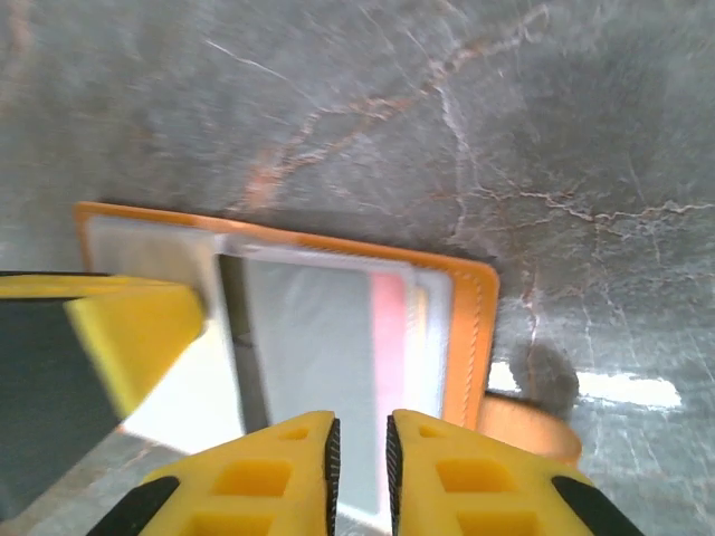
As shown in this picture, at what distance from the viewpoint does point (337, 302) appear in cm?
12.4

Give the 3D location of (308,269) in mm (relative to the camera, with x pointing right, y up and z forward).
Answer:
(-15, -2, 125)

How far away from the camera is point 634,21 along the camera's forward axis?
86 mm

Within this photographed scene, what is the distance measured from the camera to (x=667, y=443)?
0.109 meters

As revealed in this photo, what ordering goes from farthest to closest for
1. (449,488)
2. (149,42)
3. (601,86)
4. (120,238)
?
(120,238)
(149,42)
(601,86)
(449,488)

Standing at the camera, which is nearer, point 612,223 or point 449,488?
point 449,488

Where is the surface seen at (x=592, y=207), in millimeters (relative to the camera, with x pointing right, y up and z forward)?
(53, 13, 99)

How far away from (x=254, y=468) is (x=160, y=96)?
122 mm

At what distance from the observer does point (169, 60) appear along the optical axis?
0.135 meters

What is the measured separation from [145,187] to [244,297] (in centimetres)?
5.7

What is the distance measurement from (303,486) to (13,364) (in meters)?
0.086

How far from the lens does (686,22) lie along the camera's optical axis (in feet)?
0.272

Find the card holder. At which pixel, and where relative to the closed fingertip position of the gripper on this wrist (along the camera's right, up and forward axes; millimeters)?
[487,318], offset (32, 21, 18)

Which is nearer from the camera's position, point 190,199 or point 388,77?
point 388,77

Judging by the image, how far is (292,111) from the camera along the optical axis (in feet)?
0.403

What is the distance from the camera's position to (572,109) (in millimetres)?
95

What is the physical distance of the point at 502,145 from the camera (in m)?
0.103

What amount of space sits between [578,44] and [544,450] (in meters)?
0.102
